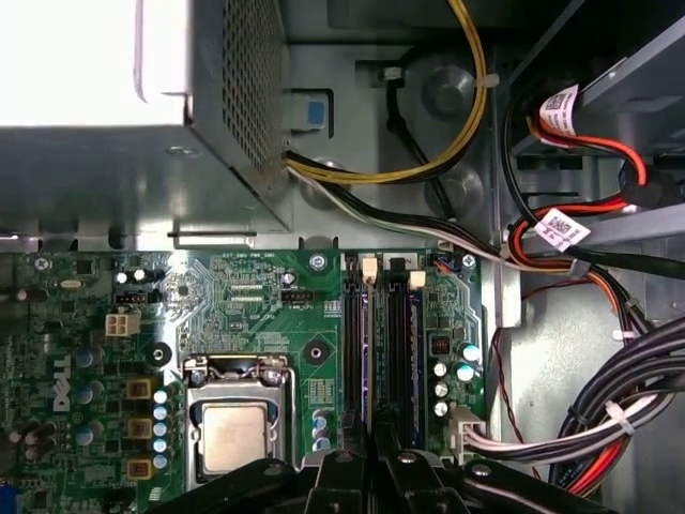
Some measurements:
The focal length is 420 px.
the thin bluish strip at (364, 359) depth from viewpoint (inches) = 7.4
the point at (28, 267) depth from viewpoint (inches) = 7.9
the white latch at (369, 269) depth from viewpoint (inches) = 7.5
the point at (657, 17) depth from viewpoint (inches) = 4.6
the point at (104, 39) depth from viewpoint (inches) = 2.5
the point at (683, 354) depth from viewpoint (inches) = 5.7
